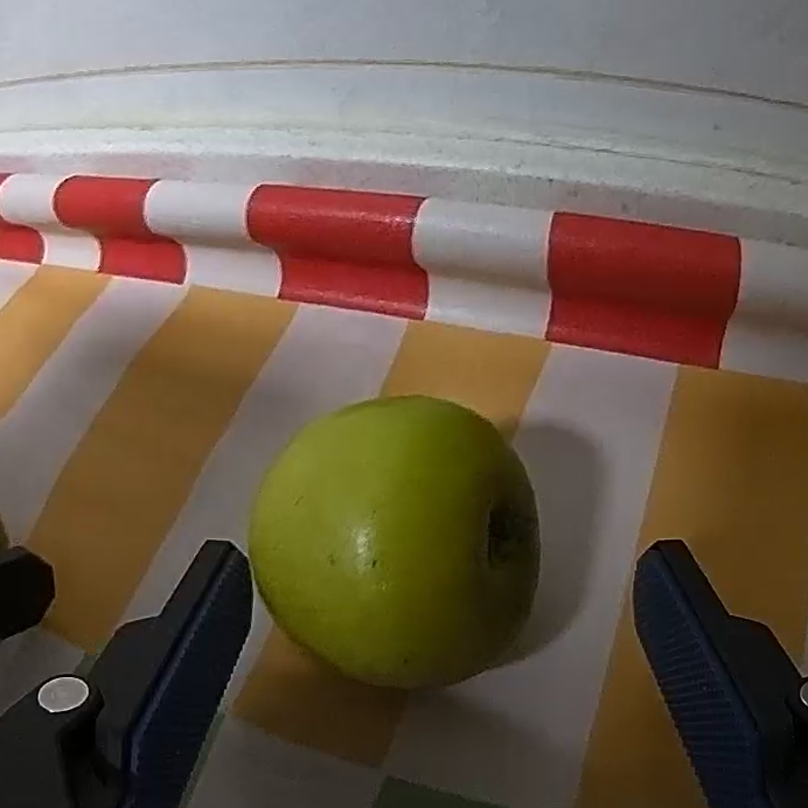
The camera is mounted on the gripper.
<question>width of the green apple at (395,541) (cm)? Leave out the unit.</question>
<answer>4.7</answer>
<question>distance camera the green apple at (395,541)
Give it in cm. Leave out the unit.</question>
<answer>9.8</answer>
